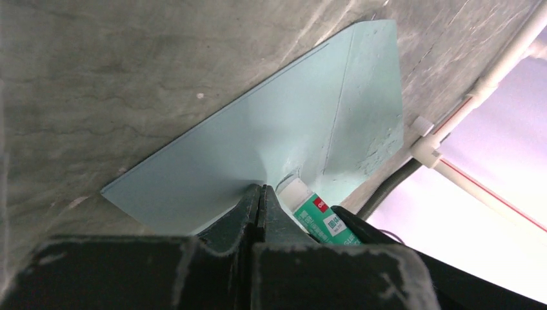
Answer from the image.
Prompt: Is the spot at (342, 30) farther from the camera than the spot at (271, 226), or is it the other way around?
Response: the spot at (342, 30)

Prompt: Which is closer to where the photo was taken from, the spot at (514, 54) or the spot at (348, 64)?
Response: the spot at (348, 64)

Prompt: What's the depth of the spot at (232, 128) in this frame in mm? Roughly is fine.
Response: approximately 102 mm

Prompt: Find the distance between the spot at (361, 90) and the camera. Answer in mm. Roughly is fine.
Response: approximately 159 mm

Prompt: How far off is the spot at (493, 67) from whoever took this picture in mm? Roughly is fine.
Response: approximately 495 mm

Prompt: Estimate the true distance between the spot at (348, 64) and the spot at (232, 128). Answer in mm. Roughly is fine.
Response: approximately 67 mm

Prompt: Find the distance between the spot at (361, 90) and the spot at (342, 30). Answer in mm. Roughly is fine.
Response: approximately 55 mm

